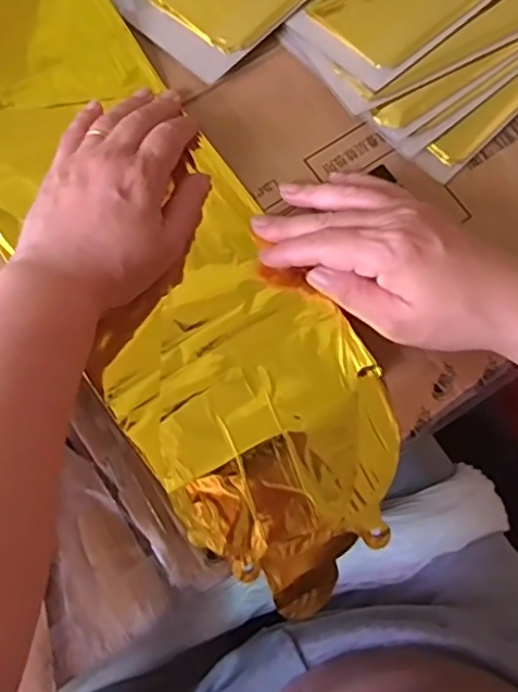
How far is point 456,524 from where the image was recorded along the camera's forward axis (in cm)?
51.1

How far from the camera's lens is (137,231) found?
1.084 ft

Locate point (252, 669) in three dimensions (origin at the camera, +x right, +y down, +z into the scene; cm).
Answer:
(-0.5, 21.0, 43.5)

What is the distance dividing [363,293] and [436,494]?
0.825ft

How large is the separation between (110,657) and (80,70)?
1.125ft

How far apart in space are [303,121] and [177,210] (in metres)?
0.111

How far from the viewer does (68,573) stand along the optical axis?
1.087ft

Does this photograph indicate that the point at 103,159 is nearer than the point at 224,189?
Yes

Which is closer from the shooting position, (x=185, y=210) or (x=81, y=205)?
(x=81, y=205)

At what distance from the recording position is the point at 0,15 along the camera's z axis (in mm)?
378

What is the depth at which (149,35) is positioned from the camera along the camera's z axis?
0.401 meters

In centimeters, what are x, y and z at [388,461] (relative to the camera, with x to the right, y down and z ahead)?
(7.0, 6.2, 35.7)

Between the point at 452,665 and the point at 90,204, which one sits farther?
the point at 452,665

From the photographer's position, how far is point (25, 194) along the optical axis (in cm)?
37.1

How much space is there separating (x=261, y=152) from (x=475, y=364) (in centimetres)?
18.3

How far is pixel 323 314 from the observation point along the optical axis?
0.364 metres

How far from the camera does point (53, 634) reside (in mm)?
321

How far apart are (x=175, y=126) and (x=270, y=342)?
0.447 feet

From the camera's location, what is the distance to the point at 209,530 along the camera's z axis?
33.7 cm

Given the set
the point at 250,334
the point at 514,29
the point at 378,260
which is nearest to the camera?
the point at 378,260

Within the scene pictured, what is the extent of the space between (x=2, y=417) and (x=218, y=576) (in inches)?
5.66

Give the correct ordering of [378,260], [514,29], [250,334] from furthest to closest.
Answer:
1. [514,29]
2. [250,334]
3. [378,260]

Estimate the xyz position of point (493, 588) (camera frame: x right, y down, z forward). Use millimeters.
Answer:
(180, 184, 514)
